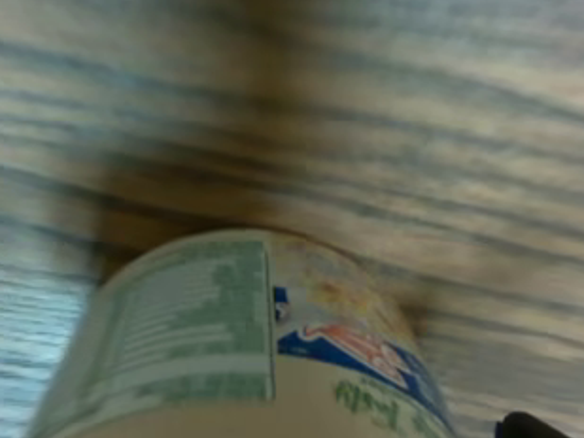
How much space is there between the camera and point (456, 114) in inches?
4.22

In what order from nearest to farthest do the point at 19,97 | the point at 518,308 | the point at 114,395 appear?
the point at 114,395, the point at 19,97, the point at 518,308

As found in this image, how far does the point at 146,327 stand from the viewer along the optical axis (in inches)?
3.43

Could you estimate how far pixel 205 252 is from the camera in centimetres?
10.4

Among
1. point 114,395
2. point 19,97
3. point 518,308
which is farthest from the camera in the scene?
point 518,308

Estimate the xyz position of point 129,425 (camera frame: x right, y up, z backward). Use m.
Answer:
(-0.019, -0.024, -0.069)

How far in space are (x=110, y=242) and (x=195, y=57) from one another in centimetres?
3.7

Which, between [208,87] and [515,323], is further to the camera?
[515,323]

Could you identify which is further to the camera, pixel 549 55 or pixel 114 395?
pixel 549 55

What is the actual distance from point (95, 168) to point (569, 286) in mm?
92

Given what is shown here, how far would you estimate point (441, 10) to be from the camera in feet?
0.33

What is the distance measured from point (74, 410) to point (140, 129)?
4.9 cm

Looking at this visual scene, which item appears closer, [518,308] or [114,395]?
[114,395]

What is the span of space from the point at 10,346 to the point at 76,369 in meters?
0.04

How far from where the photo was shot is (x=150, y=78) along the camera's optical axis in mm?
101

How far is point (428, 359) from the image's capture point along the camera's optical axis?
12.6cm

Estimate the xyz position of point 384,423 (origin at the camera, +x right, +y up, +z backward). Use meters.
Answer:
(0.011, -0.025, -0.075)

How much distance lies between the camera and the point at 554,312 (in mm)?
124

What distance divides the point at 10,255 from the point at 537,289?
10.0 centimetres

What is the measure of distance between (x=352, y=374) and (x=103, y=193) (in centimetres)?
5.6

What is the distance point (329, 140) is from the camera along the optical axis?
0.11m

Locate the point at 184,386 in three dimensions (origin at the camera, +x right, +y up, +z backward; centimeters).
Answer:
(-1.3, -2.0, -7.3)

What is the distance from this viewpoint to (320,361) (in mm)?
80
